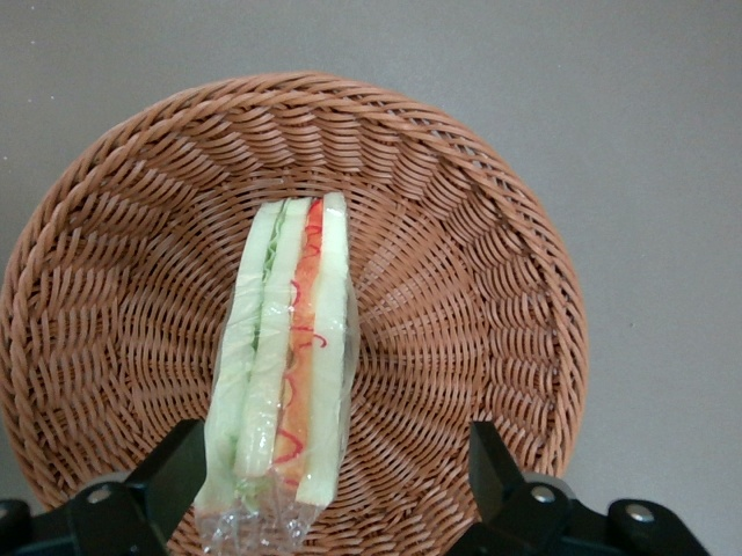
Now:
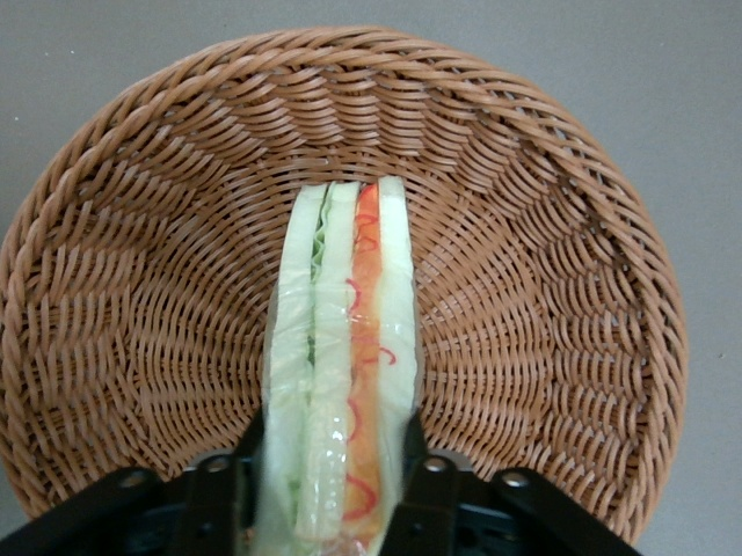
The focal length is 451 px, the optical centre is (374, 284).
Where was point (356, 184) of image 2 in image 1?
[308, 199]
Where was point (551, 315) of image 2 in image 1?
[483, 300]
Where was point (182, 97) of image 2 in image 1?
[153, 137]
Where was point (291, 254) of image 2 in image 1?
[248, 261]
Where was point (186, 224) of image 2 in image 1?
[163, 241]
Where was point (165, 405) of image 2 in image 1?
[155, 402]
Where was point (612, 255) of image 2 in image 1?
[521, 246]
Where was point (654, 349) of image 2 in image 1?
[558, 321]
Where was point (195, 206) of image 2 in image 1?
[170, 226]
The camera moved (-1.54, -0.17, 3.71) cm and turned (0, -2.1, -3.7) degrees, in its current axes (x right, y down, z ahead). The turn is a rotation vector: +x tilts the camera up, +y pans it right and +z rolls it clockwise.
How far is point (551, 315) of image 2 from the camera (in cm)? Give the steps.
Same point in image 1: (483, 300)
Lens distortion: small
Without the rotation = (483, 300) rotated by (0, 2.1, 3.7) degrees = (499, 308)
Shift in x = 499 - 551 = -52 px
Pixels from centre = 499 - 374 = 125 px
Depth = (focal length * move right - pixels from centre * move ahead) / shift = (451 * (-1.54) - 125 * 3.71) / (-52) = (-694.54 - 463.75) / (-52) = -1158.29 / (-52) = 22.3 cm
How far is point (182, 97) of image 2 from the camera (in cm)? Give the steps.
Same point in image 1: (153, 137)
Lens distortion: small
Without the rotation = (153, 137) rotated by (0, 2.1, 3.7) degrees = (183, 126)
Shift in y = 126 - 97 = 29 px
Pixels from centre = 126 - 284 = -158 px
Depth = (focal length * move down - pixels from centre * move ahead) / shift = (451 * (-0.17) - (-158) * 3.71) / 29 = (-76.67 - (-586.18)) / 29 = 509.51 / 29 = 17.6 cm
